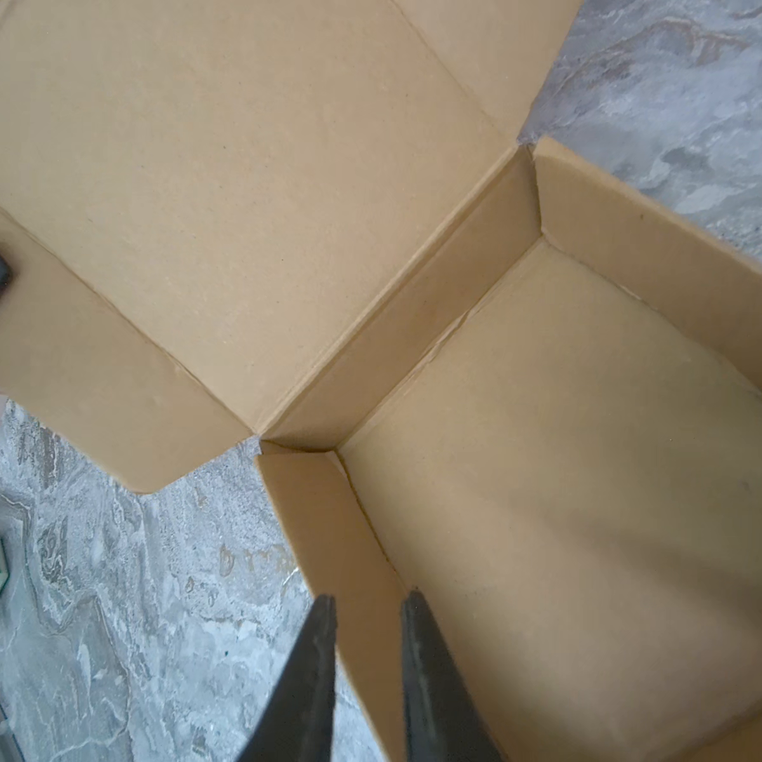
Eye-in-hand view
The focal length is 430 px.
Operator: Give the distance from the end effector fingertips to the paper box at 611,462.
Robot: roughly 10.6 cm
